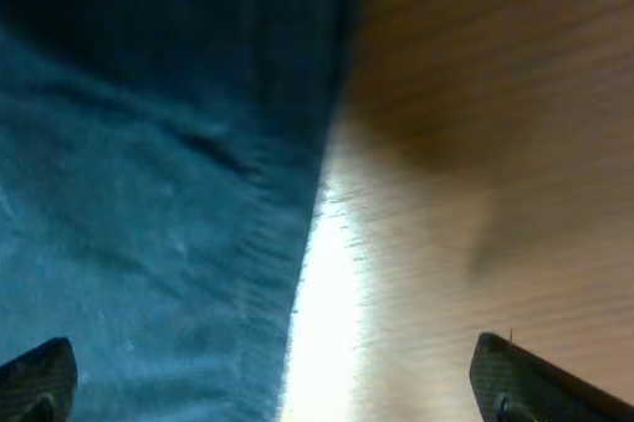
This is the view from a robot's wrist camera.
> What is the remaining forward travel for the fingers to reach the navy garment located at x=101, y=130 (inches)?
0.9
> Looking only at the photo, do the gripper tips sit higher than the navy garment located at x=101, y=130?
no
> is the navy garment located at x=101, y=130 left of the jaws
yes
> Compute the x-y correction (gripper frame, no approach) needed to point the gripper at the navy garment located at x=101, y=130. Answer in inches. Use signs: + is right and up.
[-1.5, 2.0]
